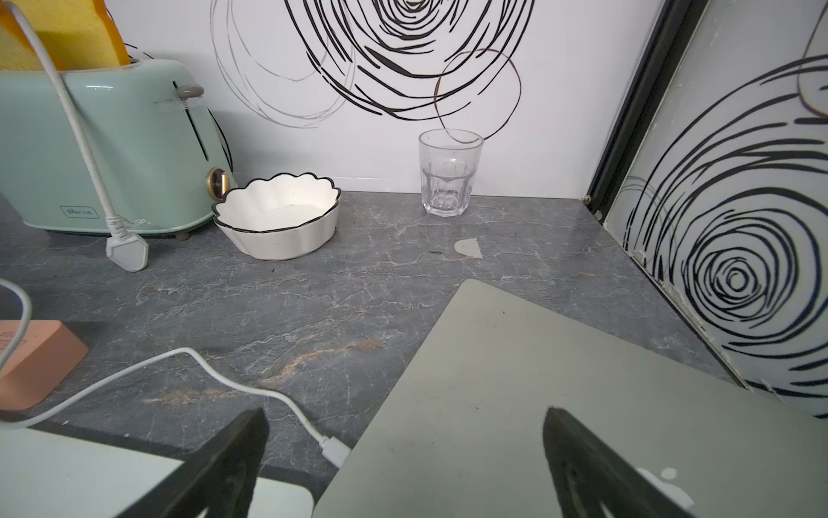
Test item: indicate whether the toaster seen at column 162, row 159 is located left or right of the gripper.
left

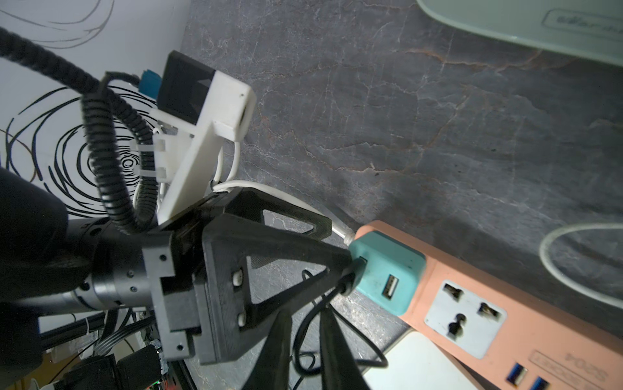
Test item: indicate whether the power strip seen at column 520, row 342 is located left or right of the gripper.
right

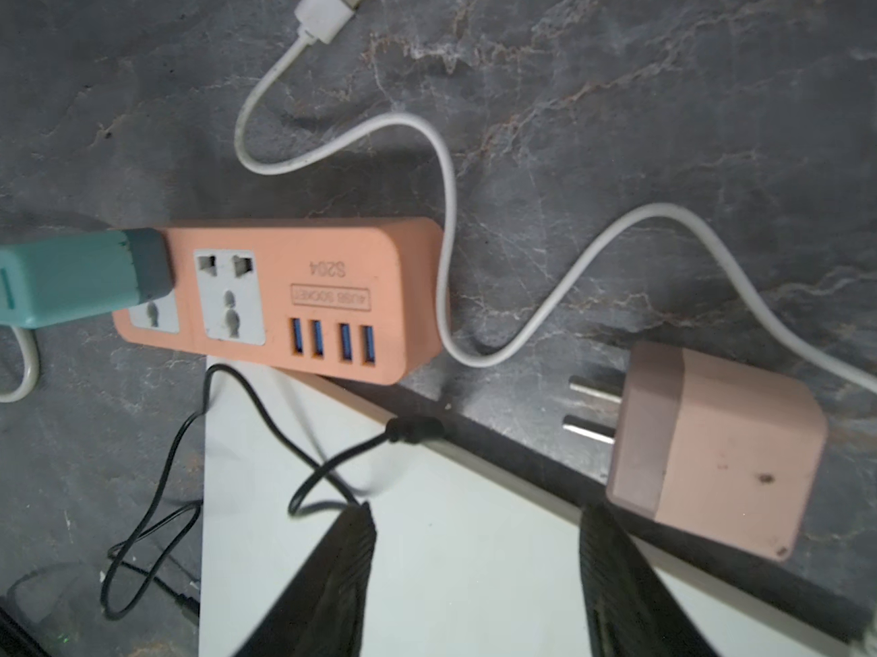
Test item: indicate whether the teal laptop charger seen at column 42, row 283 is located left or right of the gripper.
left

